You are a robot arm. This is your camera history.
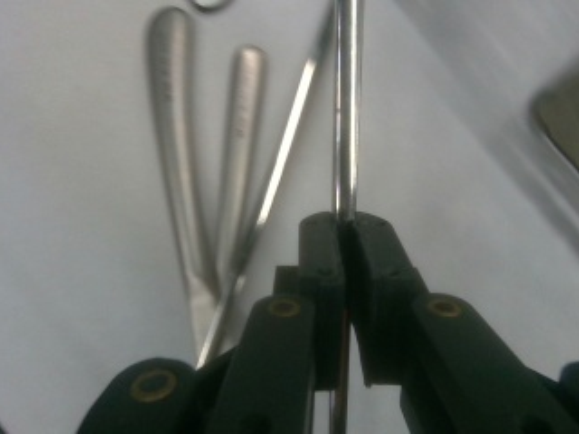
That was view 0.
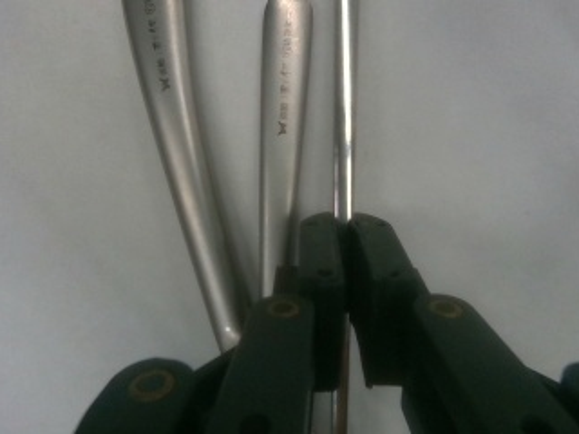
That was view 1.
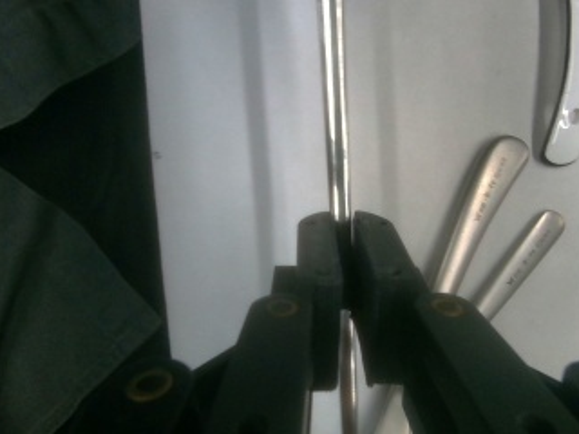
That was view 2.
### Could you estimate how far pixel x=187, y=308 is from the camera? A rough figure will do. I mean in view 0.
6 in

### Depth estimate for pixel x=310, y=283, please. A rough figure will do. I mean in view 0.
3 in

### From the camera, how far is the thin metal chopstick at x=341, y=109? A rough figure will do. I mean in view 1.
4 in

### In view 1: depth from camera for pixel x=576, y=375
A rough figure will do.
2 in

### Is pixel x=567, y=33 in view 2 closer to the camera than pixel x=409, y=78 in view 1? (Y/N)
N

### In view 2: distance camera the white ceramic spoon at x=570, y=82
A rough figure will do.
6 in

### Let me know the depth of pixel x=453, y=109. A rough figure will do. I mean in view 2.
6 in

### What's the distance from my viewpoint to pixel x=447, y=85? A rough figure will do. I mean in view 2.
6 in

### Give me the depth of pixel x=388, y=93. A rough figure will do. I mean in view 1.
4 in

